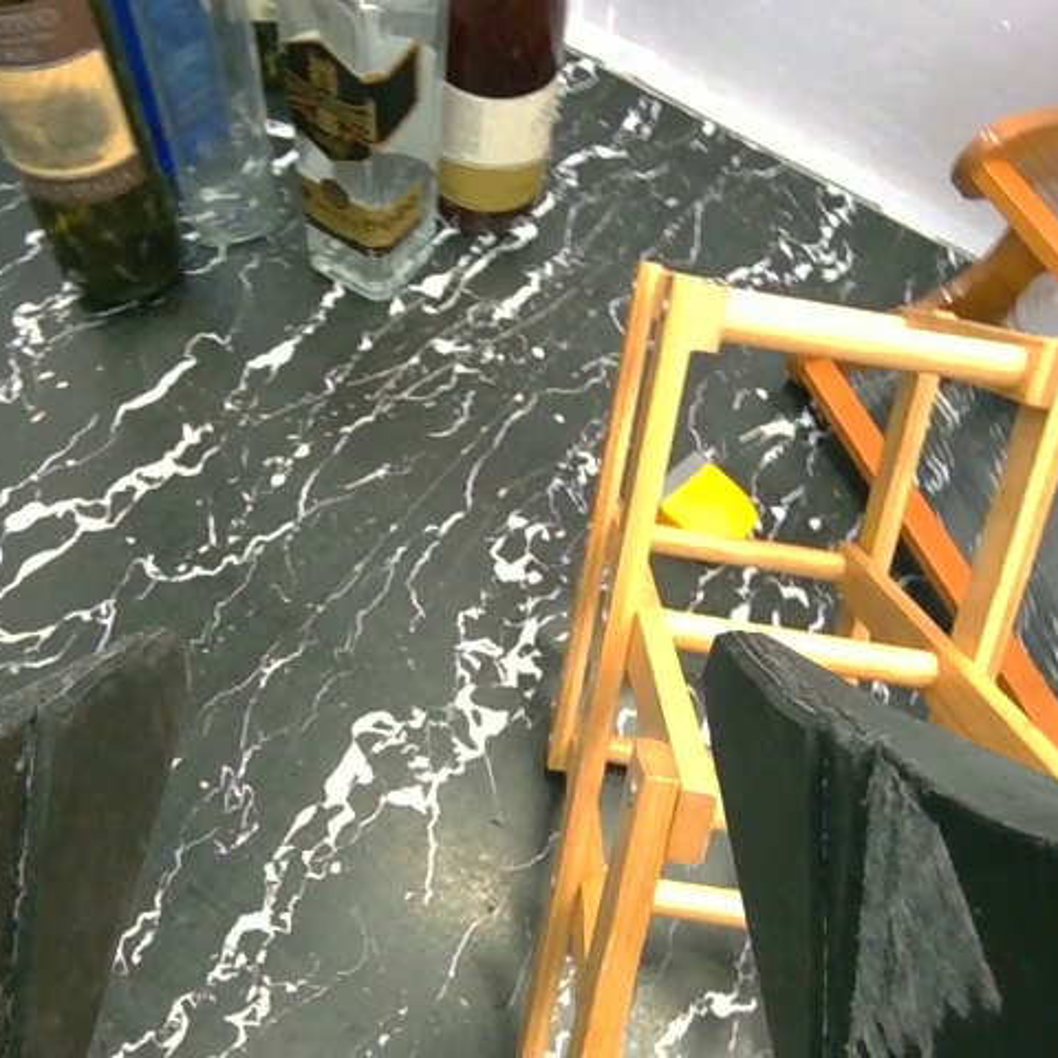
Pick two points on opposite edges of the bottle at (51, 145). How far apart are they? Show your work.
Actual span ≈ 6.3 cm
Edge pixels: (11, 164), (126, 112)
Span in pixels = √((126 − 11)² + (164 − 112)²) = 126 px
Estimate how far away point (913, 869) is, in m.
0.081
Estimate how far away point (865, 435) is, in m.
0.536
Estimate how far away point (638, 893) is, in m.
0.220
